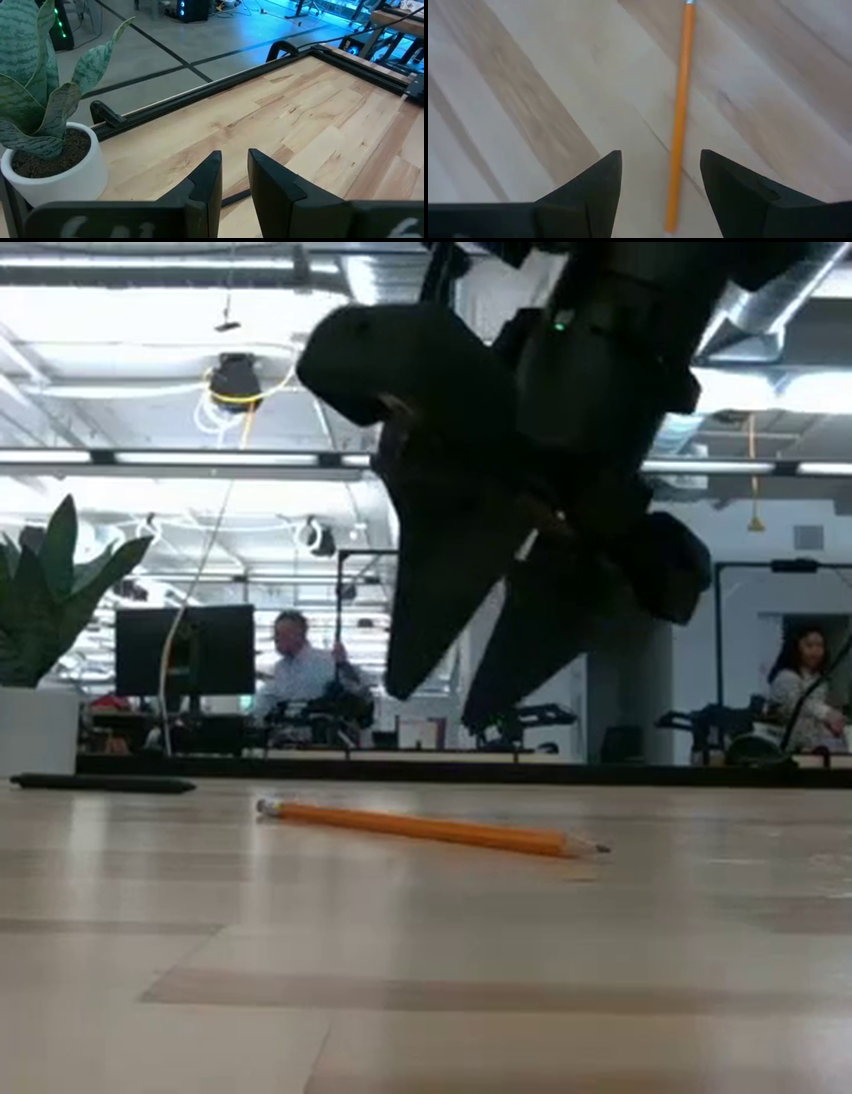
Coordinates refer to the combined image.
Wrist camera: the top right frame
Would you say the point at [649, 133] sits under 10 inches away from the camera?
yep

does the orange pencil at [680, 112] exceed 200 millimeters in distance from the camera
nope

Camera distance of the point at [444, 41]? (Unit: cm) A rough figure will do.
Around 21 centimeters.

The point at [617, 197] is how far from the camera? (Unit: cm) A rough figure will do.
It's 9 centimeters away.

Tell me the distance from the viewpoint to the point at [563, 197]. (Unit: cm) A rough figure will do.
Looks like 6 centimeters.

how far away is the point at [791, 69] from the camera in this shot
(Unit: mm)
Somewhere near 139 millimeters.

